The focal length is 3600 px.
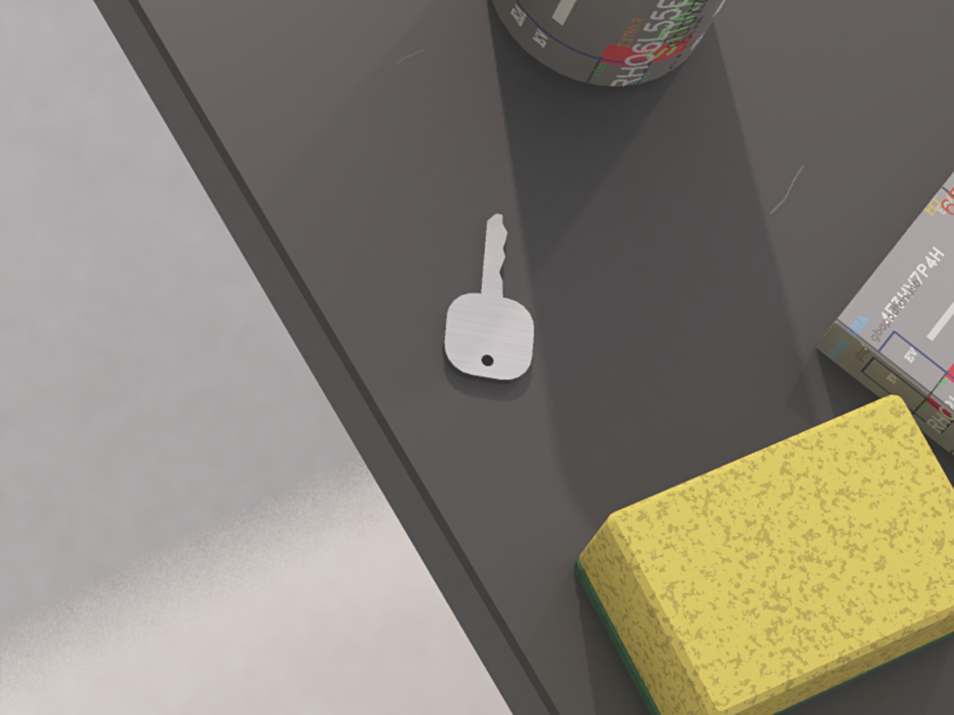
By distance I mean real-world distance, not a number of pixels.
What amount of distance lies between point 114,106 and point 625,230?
0.716 m

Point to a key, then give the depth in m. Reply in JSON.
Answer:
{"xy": [489, 323], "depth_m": 1.096}

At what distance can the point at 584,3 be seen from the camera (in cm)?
109.7

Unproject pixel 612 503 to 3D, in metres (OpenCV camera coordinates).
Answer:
(0.041, 0.044, 1.086)

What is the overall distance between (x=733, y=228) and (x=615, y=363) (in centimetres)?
6.4

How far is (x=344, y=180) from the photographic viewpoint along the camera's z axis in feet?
3.634

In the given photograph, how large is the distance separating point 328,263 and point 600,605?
13.4cm

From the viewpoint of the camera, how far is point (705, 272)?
1125mm

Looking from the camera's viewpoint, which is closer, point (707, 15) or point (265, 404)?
point (707, 15)

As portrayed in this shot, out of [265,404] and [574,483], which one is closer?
[574,483]

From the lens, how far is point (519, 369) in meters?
1.092

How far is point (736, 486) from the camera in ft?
3.451

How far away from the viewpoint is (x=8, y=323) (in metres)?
1.738

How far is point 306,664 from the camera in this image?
170.5cm

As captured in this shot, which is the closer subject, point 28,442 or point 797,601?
point 797,601

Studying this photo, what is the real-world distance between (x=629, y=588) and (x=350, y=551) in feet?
2.297

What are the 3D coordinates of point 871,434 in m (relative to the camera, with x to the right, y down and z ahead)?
(0.117, 0.023, 1.069)

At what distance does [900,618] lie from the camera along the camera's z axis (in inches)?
41.24
